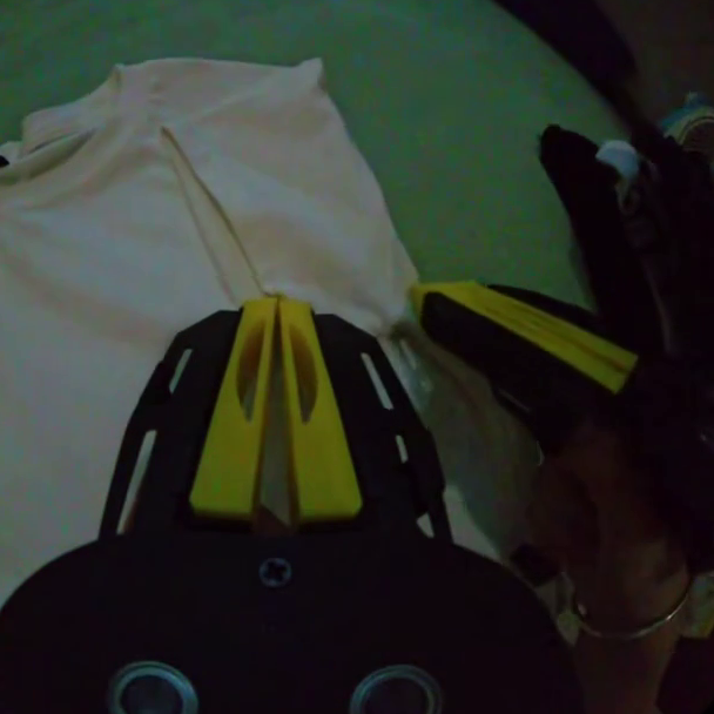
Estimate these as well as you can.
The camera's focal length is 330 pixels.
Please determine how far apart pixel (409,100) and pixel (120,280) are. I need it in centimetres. Approximately 46.2 cm
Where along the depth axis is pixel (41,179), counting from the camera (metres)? Approximately 0.199 m
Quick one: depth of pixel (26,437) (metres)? Approximately 0.182 m
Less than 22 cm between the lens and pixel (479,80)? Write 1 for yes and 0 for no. 0
